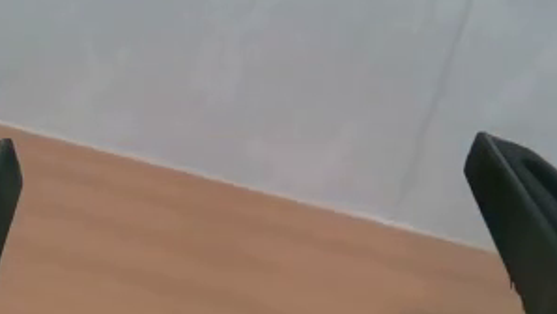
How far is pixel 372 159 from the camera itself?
38.12 inches

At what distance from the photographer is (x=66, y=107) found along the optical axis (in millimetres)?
948

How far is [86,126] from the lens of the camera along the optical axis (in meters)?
0.958

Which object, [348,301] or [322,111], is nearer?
[348,301]

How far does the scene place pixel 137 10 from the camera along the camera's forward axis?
35.13 inches

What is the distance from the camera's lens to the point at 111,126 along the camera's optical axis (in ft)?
3.141

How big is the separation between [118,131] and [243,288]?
0.385 metres

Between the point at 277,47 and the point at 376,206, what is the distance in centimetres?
30.0

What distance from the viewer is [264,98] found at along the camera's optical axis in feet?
3.070

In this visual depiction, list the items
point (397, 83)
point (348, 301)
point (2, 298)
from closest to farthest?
point (2, 298)
point (348, 301)
point (397, 83)

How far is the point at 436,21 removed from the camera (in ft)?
2.933

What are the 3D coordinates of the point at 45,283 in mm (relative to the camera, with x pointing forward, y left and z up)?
(622, 250, -136)

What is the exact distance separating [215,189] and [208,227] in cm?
12.3

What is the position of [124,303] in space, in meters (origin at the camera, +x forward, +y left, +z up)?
(0.625, 0.165, -0.157)

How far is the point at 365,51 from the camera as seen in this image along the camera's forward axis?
35.80 inches

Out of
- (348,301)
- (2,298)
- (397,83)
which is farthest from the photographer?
(397,83)

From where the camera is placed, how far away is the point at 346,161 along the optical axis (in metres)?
0.971

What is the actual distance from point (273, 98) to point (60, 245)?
1.308ft

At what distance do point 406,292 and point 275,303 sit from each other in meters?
0.194

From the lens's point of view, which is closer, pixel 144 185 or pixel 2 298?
pixel 2 298

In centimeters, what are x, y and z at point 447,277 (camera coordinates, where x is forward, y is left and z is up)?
(86.6, -22.9, -16.8)

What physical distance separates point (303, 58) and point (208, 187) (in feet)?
0.792

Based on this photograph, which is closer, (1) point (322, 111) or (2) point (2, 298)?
(2) point (2, 298)
